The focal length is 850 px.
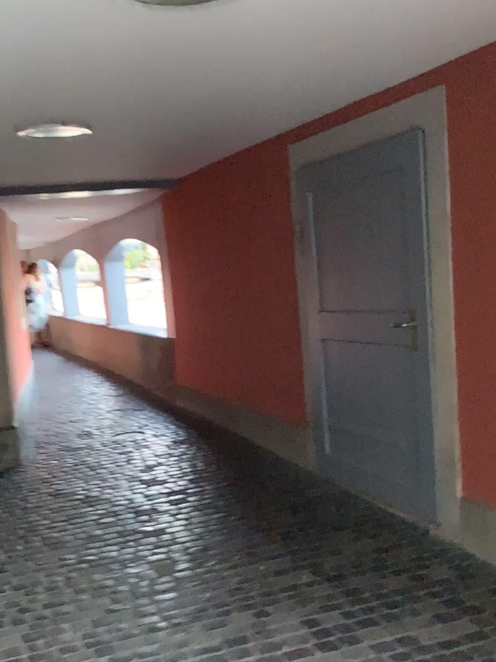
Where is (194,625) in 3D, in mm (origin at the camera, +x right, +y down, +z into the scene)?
(-205, 1145, 3244)

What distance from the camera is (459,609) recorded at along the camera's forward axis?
324 centimetres

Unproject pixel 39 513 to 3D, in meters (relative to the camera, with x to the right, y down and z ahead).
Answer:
(-1.20, 1.04, 4.78)

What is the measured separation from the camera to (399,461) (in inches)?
173

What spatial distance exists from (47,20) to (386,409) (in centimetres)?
269

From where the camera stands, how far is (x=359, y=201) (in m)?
4.53

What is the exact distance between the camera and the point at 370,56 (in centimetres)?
343

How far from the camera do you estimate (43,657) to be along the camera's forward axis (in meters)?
3.05

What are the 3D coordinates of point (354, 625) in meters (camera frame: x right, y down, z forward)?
(0.40, 1.11, 3.16)

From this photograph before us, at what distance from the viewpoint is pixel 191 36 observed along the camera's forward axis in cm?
287

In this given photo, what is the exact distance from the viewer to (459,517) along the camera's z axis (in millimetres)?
3990

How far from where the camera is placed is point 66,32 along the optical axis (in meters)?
2.66

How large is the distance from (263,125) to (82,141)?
3.28ft

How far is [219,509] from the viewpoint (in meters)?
4.66

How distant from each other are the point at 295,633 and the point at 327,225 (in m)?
2.50
